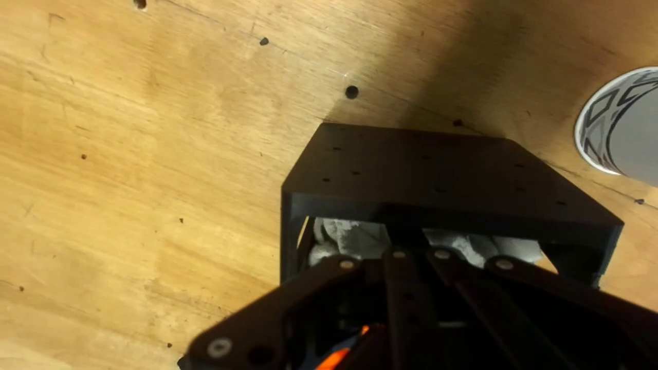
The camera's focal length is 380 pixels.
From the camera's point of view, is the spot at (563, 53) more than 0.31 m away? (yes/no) no
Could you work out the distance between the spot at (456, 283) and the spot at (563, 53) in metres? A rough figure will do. Around 0.21 m.
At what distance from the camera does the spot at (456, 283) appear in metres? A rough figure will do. Somewhere near 0.10 m.
